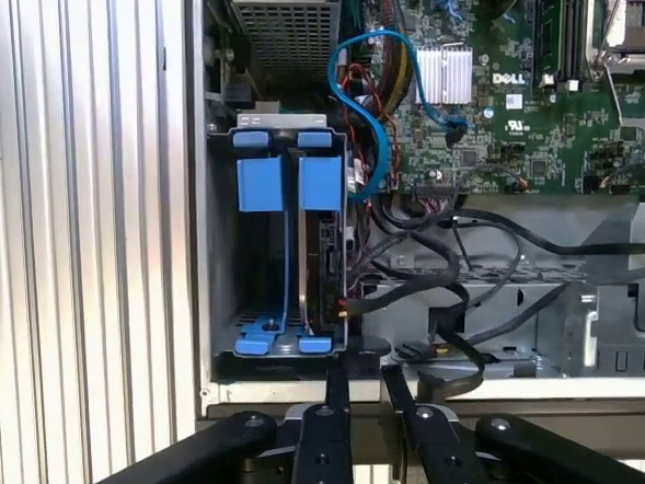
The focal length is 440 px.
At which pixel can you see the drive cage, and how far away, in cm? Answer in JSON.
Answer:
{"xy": [221, 256], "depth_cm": 25.0}

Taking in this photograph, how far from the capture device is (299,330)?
0.247m

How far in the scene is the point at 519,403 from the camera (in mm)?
213

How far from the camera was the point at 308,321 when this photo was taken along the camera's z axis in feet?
0.748

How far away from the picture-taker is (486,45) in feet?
1.138

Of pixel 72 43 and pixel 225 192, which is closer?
pixel 225 192

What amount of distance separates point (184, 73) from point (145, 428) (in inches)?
12.19

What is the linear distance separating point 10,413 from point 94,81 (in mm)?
298

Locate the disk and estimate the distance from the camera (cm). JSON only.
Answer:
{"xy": [326, 252], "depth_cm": 22.6}

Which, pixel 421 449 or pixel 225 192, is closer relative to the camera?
pixel 421 449

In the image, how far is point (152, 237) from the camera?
14.66 inches

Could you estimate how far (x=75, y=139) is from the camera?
366 millimetres

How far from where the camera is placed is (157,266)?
1.226 ft

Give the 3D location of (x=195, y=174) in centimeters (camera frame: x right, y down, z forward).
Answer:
(-6.0, -3.2, 20.7)

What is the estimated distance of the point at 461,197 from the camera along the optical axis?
0.365 metres

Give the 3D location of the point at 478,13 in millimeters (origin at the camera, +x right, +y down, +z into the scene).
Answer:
(124, -182, 345)

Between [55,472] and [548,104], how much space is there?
528 millimetres

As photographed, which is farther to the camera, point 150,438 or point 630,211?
point 150,438

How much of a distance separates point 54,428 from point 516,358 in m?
0.387
